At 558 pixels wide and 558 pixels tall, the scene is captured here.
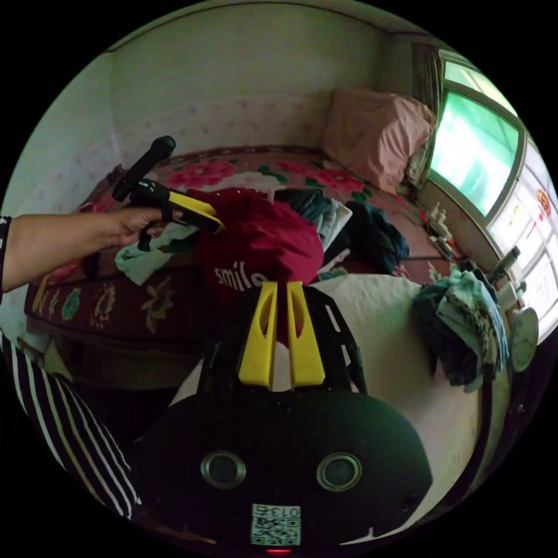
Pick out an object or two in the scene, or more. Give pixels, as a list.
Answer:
- red long sleeve [261,238]

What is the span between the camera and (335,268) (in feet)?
1.73

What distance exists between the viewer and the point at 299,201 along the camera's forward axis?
42.6cm

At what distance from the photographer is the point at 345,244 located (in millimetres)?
547
